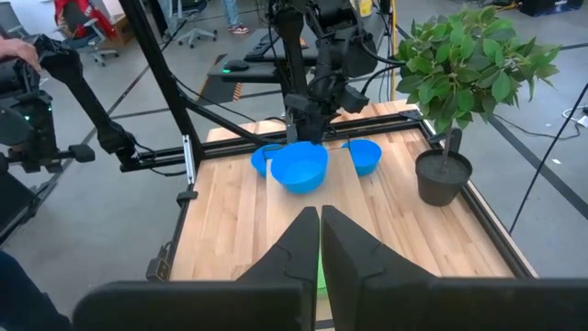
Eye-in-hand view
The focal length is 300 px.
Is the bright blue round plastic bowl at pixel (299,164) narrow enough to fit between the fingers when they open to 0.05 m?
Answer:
No
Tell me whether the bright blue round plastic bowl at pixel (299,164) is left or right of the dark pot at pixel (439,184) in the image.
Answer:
Left
